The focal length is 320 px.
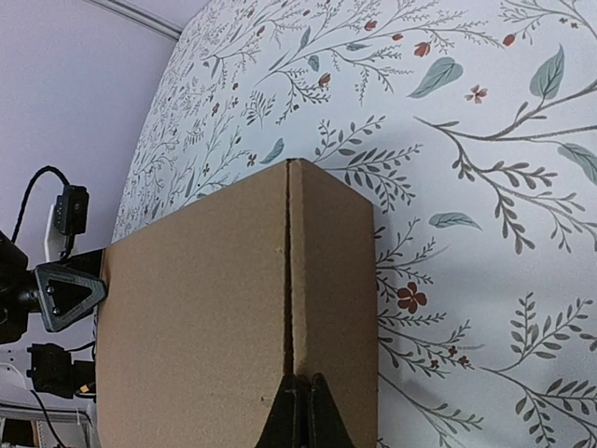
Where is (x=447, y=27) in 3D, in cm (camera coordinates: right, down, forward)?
(8.5, -11.3, 14.6)

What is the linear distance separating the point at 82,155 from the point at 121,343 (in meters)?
0.576

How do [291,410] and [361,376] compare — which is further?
[361,376]

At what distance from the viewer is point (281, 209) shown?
0.384ft

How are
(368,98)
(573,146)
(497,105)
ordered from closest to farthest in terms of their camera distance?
1. (573,146)
2. (497,105)
3. (368,98)

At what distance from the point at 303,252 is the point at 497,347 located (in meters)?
0.086

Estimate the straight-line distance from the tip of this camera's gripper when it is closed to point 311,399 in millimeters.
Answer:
20

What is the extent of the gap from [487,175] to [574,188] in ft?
0.129

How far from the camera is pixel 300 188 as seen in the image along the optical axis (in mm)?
115

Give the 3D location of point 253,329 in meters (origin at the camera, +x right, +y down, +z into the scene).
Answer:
(-0.017, 0.039, 0.112)

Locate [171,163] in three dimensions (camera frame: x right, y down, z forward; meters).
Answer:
(-0.177, -0.081, 0.409)

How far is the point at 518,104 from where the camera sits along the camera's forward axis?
0.371 ft

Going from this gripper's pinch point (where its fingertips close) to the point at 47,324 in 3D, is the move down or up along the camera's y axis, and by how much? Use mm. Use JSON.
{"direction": "down", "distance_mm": 45}

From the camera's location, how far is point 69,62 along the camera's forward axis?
527mm

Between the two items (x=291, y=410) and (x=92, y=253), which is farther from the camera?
(x=92, y=253)

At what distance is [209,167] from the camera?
313 millimetres

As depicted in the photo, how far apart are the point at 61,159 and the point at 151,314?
0.610m

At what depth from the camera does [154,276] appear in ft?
0.590

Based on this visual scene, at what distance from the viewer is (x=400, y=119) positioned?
159mm

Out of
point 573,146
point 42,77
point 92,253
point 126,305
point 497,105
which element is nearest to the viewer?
point 573,146

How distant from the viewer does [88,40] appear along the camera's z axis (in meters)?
0.545

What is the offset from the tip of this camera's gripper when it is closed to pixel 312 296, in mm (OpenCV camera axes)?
(3, -28, 12)

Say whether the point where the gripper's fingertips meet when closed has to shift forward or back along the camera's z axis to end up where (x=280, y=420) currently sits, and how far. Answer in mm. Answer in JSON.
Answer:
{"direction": "back", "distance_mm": 27}

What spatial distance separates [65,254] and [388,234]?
323mm

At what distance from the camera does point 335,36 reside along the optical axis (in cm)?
21.7

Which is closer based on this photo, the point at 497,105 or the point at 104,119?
the point at 497,105

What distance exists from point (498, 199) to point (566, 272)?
1.65 inches
